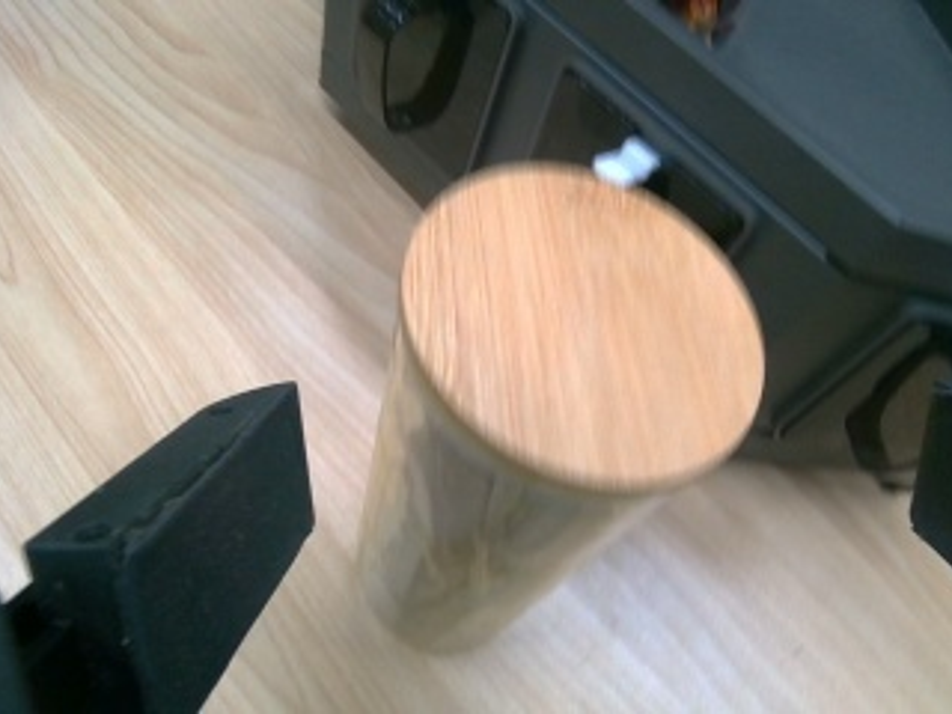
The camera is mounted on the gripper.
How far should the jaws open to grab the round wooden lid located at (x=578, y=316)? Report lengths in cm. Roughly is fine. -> 7 centimeters
